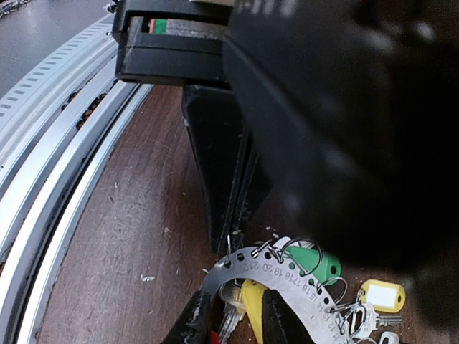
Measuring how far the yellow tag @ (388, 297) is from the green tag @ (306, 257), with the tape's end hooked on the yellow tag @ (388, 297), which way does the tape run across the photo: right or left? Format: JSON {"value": "left"}
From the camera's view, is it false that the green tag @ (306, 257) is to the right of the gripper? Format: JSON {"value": "no"}
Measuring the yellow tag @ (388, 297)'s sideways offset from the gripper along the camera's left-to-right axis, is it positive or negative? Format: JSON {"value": "positive"}
